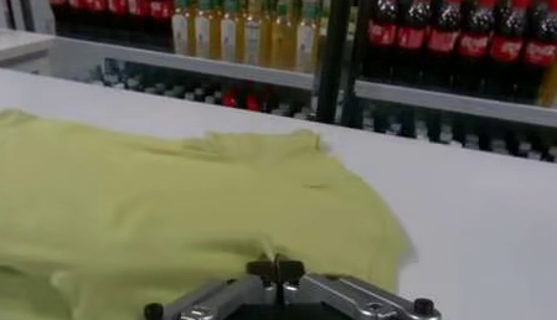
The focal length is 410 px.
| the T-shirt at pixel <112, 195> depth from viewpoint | 410 mm |
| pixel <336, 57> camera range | 983 mm |
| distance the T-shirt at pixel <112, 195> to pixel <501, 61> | 933 mm |
